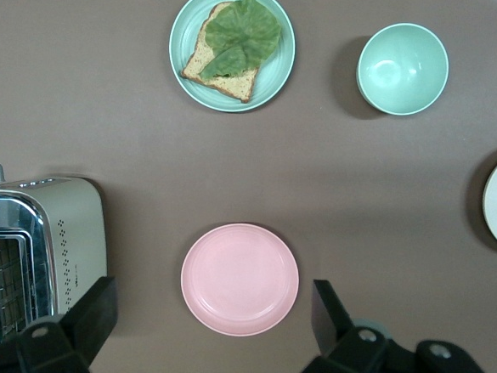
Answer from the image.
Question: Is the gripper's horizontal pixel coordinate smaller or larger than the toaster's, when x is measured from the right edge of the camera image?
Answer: smaller

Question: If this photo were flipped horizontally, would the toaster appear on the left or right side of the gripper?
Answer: right

